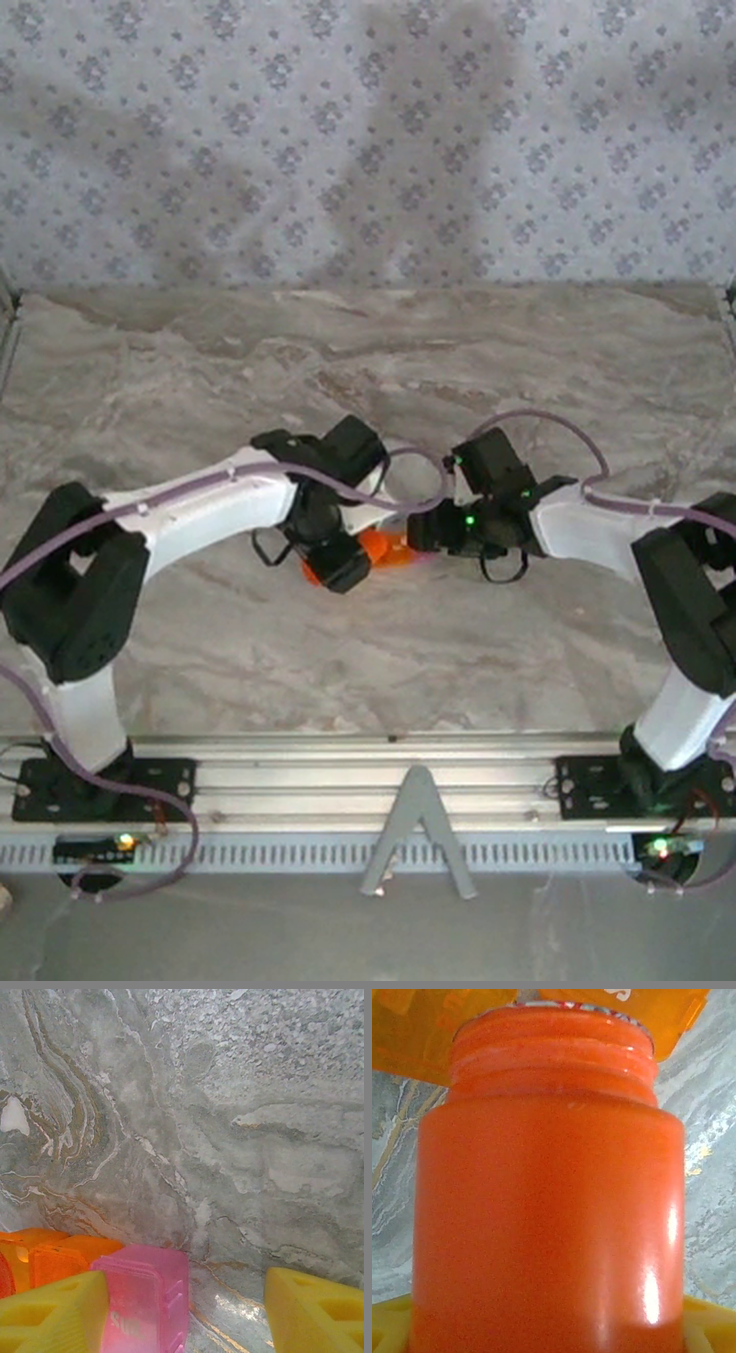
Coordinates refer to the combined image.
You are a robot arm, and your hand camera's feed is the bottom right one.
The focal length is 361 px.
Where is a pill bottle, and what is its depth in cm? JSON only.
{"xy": [546, 1230], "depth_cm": 5.5}
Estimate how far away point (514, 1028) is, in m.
0.061
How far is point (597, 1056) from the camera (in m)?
0.062
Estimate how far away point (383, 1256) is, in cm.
13.3
